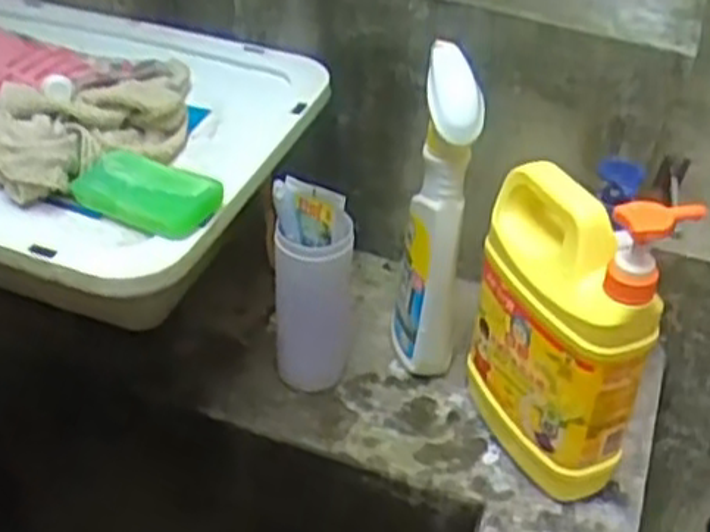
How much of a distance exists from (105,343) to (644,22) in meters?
0.52

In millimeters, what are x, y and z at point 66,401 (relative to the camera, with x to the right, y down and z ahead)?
(-254, 120, 833)

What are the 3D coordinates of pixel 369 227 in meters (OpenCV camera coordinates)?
(0.014, -0.038, 0.925)

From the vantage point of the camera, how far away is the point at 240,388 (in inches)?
31.38

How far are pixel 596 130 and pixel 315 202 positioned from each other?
0.27 metres

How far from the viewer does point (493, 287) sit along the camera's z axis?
707mm

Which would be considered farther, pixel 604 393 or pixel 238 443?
pixel 238 443

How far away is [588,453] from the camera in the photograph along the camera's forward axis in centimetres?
69.3

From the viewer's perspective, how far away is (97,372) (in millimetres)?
797

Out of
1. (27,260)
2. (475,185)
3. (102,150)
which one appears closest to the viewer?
(27,260)

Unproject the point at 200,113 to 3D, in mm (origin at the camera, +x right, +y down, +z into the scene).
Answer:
(-130, -129, 802)

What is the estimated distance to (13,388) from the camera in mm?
846

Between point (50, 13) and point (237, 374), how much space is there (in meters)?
0.38

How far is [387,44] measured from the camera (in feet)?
2.71

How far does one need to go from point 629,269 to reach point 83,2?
0.59 m

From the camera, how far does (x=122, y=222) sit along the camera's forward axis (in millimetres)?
651

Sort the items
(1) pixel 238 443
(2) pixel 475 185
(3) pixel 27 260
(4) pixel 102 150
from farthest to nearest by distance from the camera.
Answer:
(2) pixel 475 185, (1) pixel 238 443, (4) pixel 102 150, (3) pixel 27 260

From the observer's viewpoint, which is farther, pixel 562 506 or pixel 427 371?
pixel 427 371

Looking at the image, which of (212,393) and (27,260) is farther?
(212,393)

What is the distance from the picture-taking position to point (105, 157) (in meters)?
0.69

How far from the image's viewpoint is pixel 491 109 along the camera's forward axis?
2.674ft

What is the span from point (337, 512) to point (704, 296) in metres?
0.37

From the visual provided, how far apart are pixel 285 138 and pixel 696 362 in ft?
1.40
